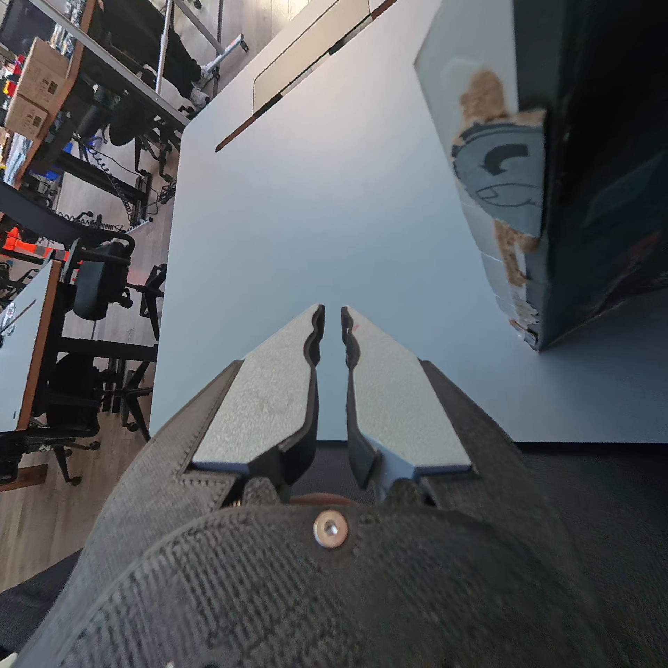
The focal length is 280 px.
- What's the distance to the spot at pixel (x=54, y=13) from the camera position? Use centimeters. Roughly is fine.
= 130
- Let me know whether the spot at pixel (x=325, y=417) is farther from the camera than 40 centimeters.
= no
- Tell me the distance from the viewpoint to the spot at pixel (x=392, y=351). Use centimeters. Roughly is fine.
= 10
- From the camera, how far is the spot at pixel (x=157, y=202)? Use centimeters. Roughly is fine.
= 250
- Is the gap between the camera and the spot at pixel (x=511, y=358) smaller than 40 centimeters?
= yes
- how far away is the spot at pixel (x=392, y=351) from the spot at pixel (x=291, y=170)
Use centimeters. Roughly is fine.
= 45
